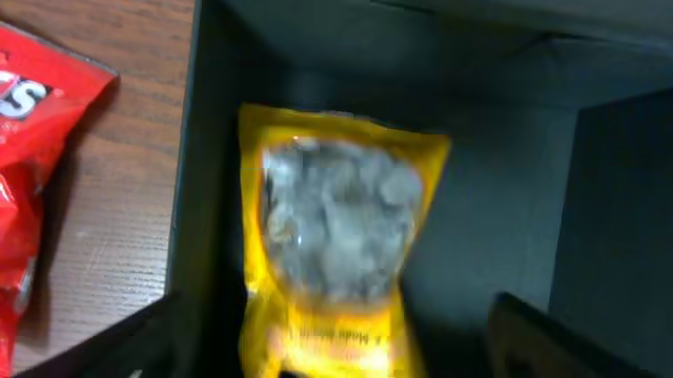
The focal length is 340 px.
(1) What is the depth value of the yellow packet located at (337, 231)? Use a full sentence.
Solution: The camera's distance to the yellow packet located at (337, 231) comes out to 0.152 meters.
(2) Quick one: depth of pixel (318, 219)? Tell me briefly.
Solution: The distance from the camera to pixel (318, 219) is 0.152 meters.
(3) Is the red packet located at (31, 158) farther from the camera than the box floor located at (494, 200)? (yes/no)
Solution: no
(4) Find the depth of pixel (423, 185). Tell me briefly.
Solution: Pixel (423, 185) lies at roughly 0.162 meters from the camera.
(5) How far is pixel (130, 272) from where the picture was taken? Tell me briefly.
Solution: The z-distance from the camera to pixel (130, 272) is 0.184 meters.
